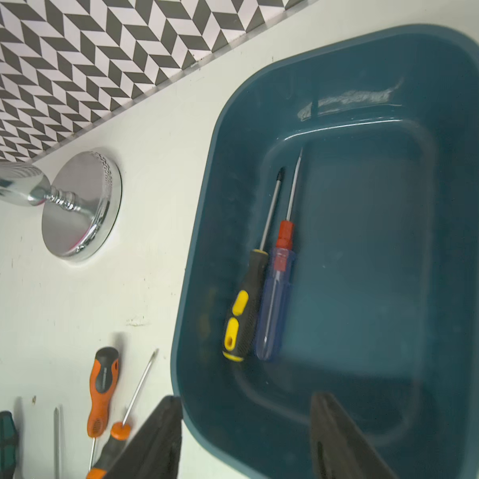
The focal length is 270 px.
* **forward distance from the fingertips along the gripper's pointing direction to the dark teal storage box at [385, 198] (centimetres):** 12.9
* **the green-handled screwdriver at [2, 444] up/down from approach axis (gripper frame) (centimetres; count up as positive):** -25.8
* **the black-and-yellow screwdriver at [244, 306] side relative to gripper (left/right):** right
* **the dark teal storage box up/down offset (gripper frame) (centimetres; positive means up):** 3.1
* **TCP lateral offset to the green-handled screwdriver at [2, 444] (centimetres; use signs: + is right):** -27.7
* **the dark teal storage box left/right of gripper:** right
